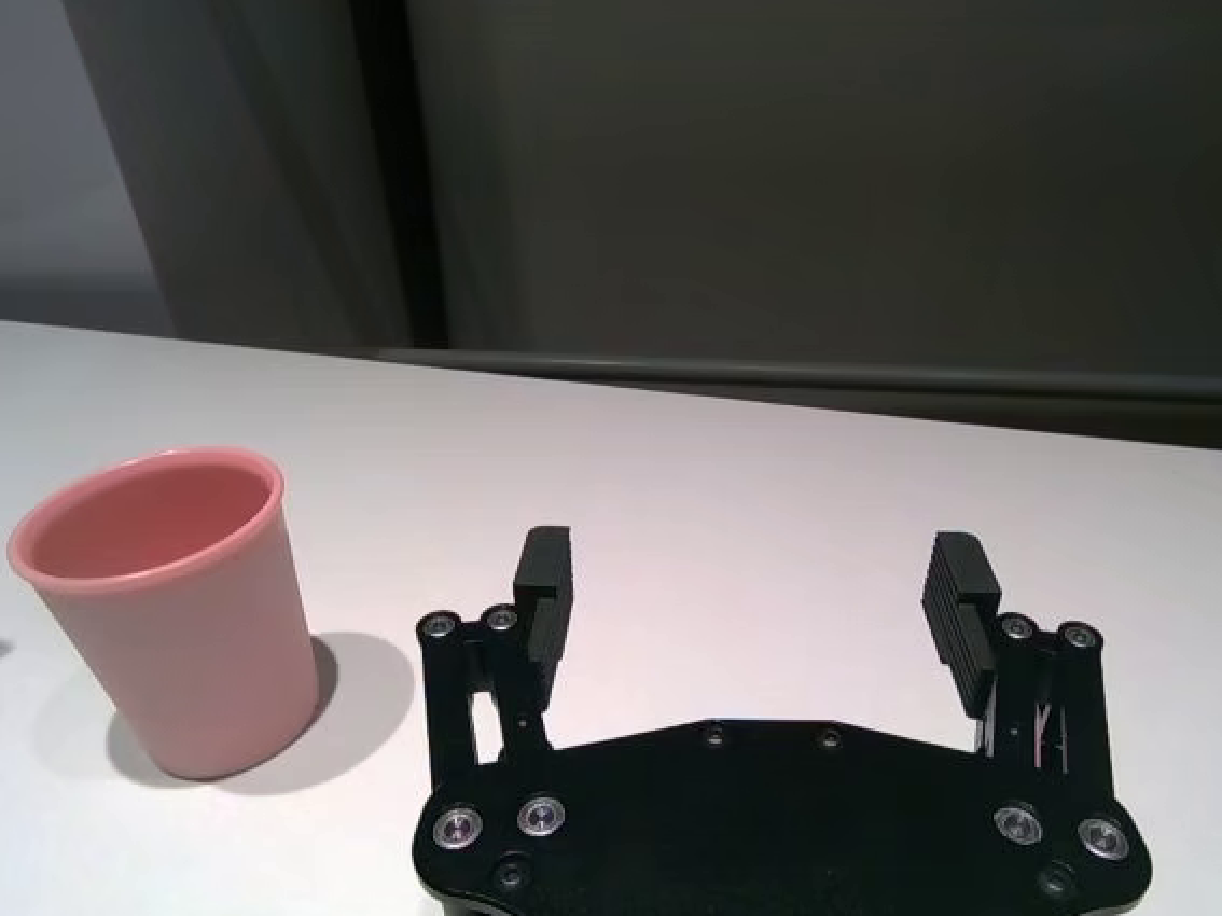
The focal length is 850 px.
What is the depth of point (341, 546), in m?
0.36
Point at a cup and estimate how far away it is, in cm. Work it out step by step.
Location: (151, 542)
Opposite edges: (110, 469), (300, 731)
Apparent size = √((300 - 110)² + (731 - 469)²) = 324 px
Actual size ≈ 9.8 cm
Depth = focal length × actual size / apparent size = 850 × 9.8 / 324 = 25.7 cm
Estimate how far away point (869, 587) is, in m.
0.33
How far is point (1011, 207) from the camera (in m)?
0.84
